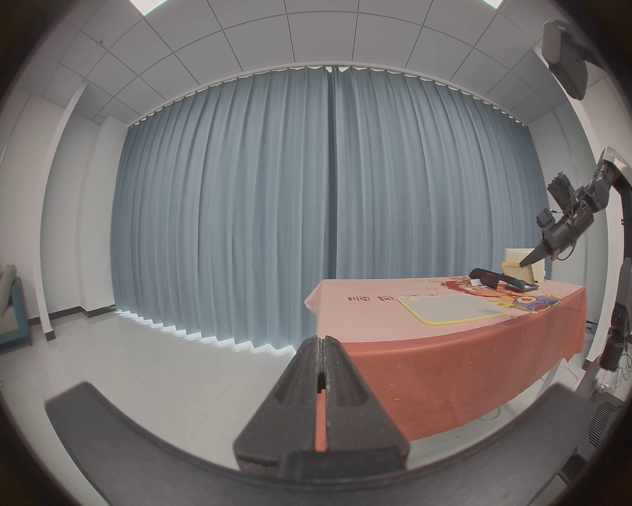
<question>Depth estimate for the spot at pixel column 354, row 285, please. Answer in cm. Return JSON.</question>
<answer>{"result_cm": 68.1}</answer>
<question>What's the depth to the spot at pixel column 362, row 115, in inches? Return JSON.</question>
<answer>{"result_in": 49.2}</answer>
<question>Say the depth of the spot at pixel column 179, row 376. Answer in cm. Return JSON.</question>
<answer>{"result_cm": 87.6}</answer>
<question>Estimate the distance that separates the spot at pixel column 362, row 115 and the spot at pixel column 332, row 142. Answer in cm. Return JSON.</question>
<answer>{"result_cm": 40.1}</answer>
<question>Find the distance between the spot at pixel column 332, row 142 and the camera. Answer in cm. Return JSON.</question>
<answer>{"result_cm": 129.7}</answer>
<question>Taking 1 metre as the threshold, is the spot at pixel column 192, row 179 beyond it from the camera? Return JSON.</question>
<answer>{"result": true}</answer>
